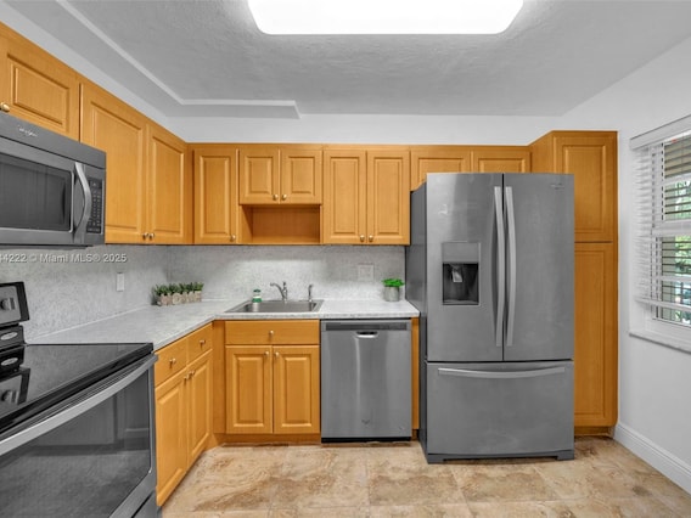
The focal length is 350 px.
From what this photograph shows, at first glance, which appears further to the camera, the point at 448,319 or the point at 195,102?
the point at 195,102

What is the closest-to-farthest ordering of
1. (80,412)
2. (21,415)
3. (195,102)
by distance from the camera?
(21,415) < (80,412) < (195,102)

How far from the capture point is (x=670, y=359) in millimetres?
2014

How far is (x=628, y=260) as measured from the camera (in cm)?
234

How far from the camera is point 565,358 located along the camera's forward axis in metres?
2.21

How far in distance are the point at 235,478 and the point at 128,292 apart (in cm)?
144

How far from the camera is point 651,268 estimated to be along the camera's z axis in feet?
7.34

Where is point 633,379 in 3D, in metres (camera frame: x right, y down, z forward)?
(1.93, 0.81, 2.28)

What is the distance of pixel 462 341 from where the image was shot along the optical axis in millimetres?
2222

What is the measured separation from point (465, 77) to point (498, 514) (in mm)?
2627

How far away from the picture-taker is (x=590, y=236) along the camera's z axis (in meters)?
2.40

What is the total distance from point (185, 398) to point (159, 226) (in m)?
1.09

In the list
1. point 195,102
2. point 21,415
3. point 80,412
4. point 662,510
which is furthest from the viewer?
point 195,102

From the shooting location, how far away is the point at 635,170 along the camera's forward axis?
2.31 meters

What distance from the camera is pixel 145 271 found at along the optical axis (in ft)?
9.10

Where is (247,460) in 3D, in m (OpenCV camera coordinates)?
(-0.63, 1.31, 2.33)

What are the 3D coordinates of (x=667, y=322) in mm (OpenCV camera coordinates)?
(2042, 405, 2152)

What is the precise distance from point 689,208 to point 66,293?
11.7 ft

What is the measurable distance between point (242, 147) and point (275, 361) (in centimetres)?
166

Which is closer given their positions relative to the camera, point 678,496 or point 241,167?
point 678,496

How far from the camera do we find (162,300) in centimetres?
277

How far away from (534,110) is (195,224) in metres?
2.94

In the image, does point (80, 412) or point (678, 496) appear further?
point (678, 496)
